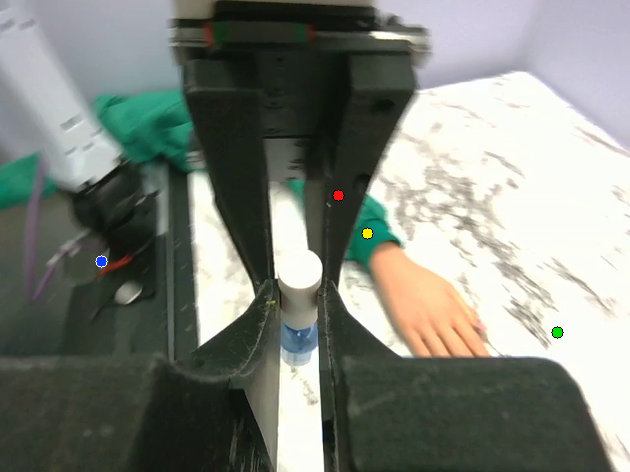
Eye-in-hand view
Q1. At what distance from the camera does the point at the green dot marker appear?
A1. 433 mm

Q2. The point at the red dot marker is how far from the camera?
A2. 144 mm

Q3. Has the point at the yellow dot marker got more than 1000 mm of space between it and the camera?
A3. No

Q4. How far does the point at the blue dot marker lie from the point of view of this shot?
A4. 540 mm

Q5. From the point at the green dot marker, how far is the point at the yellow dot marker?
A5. 243 mm

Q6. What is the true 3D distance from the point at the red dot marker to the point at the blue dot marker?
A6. 506 mm

